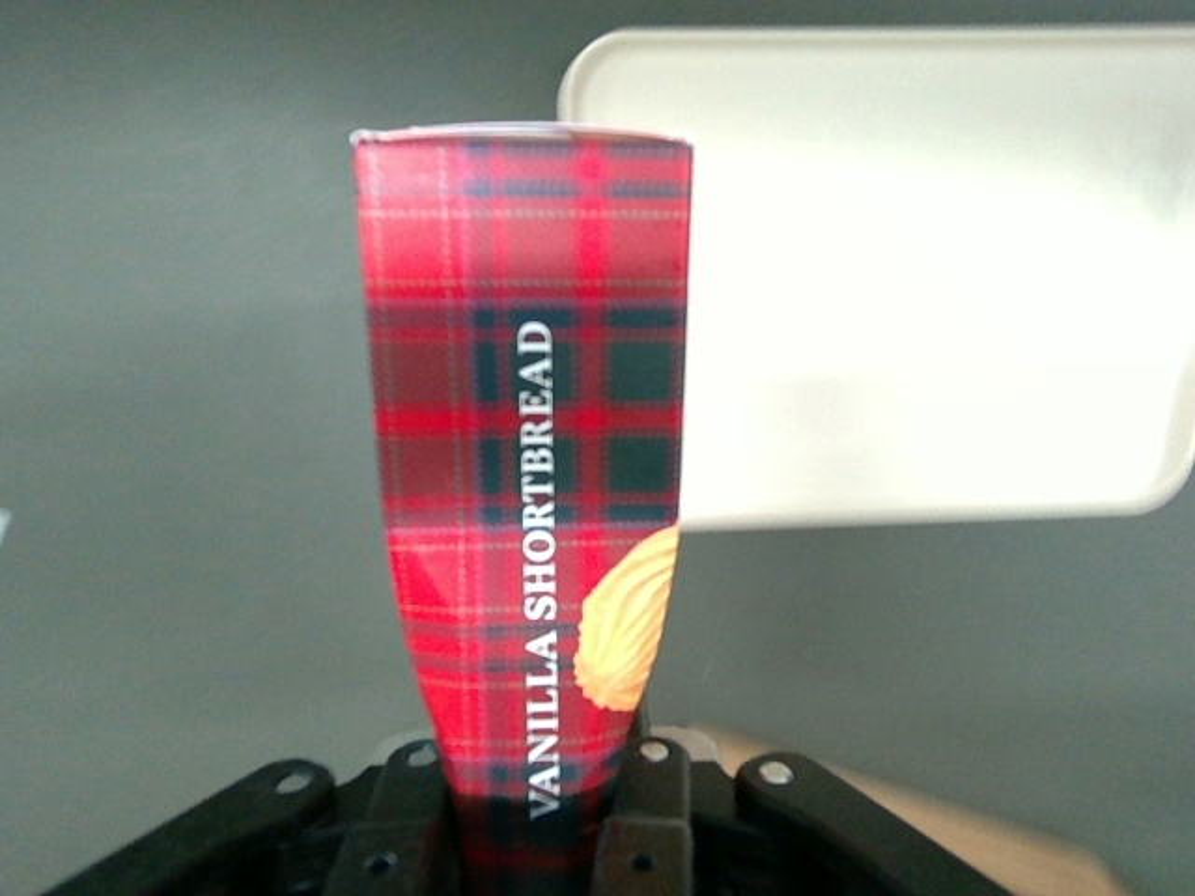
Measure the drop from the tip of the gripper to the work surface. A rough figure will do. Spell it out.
two hundred seventy millimetres
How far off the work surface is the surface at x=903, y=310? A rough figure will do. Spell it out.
zero millimetres
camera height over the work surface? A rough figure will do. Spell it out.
four hundred fourteen millimetres
